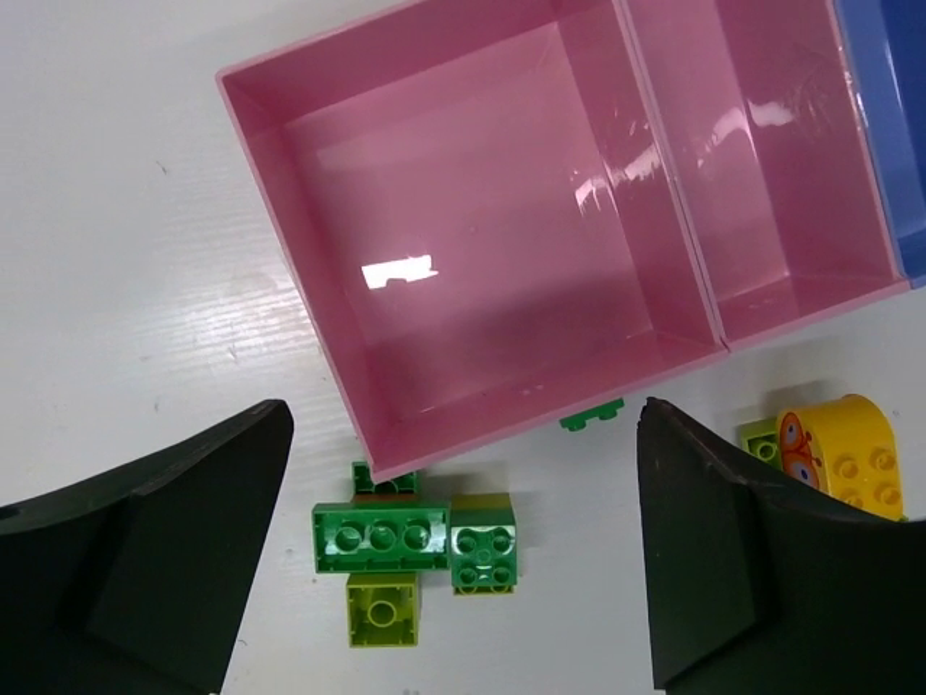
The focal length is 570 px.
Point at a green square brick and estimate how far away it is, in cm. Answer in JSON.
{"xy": [483, 532], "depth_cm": 26.9}
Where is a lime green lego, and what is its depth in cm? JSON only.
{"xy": [384, 604], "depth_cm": 26.8}
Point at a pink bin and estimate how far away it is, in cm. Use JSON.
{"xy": [465, 174], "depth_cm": 28.1}
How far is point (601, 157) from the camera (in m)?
0.28
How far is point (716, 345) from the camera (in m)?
0.22
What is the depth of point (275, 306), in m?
0.29
